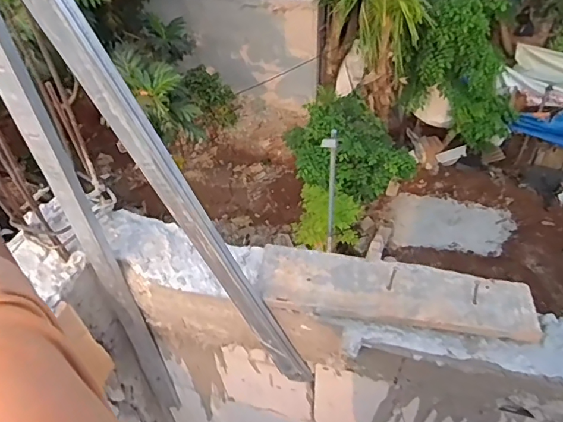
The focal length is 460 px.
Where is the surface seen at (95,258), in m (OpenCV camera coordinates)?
(-0.230, 0.059, 0.574)

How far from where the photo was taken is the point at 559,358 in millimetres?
505

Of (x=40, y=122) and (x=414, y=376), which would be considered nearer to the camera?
(x=40, y=122)

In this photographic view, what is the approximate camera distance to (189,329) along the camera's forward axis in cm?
67.0

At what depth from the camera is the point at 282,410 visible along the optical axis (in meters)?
0.773

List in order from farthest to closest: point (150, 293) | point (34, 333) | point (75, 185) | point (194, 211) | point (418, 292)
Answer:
point (150, 293), point (418, 292), point (75, 185), point (194, 211), point (34, 333)

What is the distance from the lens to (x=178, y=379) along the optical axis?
2.723 ft

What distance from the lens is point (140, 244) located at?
62.2cm

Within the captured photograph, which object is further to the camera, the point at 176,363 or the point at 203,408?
the point at 203,408

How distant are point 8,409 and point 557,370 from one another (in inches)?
20.82

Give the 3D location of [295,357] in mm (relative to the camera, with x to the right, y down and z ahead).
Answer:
(18, 198, 628)

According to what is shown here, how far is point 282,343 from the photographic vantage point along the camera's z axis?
59.4cm

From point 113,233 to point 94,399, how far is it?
0.462m

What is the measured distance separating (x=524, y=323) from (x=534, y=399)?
10.3 cm

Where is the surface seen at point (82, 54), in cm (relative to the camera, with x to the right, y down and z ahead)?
(-14.0, -11.0, 32.7)

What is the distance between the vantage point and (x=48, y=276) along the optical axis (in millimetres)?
590

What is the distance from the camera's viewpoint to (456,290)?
0.538m

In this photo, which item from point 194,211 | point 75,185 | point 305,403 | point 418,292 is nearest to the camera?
point 194,211

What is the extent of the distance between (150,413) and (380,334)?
0.594 m

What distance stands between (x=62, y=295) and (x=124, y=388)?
0.302 m

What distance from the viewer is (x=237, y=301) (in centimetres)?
53.1

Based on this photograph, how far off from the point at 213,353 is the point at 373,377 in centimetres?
25.1
